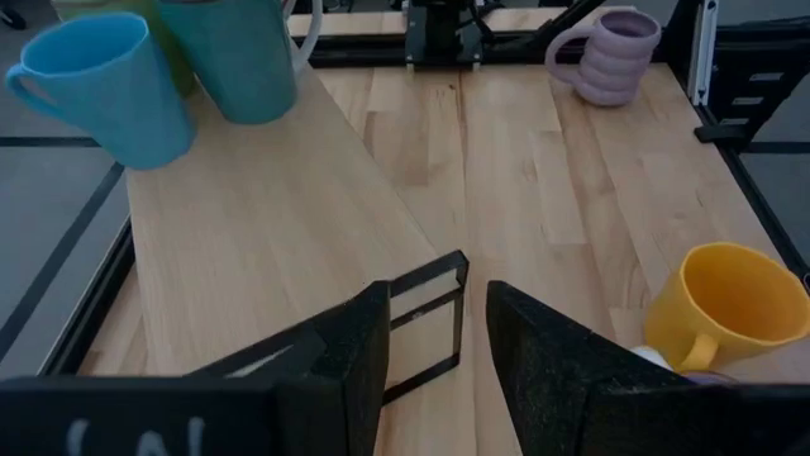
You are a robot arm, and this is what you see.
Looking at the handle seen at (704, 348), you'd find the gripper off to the left in this shot.
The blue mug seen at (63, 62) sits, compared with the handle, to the left in the photo.
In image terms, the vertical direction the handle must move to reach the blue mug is up.
